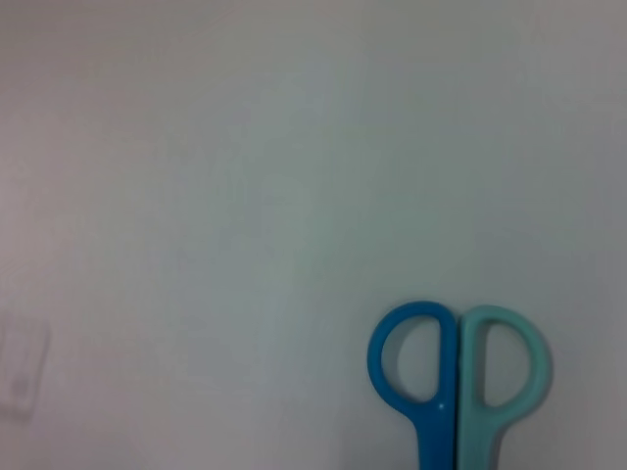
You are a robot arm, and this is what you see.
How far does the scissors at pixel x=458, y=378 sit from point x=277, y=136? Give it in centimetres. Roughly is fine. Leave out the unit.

10

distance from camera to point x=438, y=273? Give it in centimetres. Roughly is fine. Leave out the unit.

19

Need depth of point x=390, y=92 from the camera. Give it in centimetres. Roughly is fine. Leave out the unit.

19

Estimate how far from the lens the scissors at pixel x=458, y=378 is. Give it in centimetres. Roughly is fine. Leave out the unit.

18

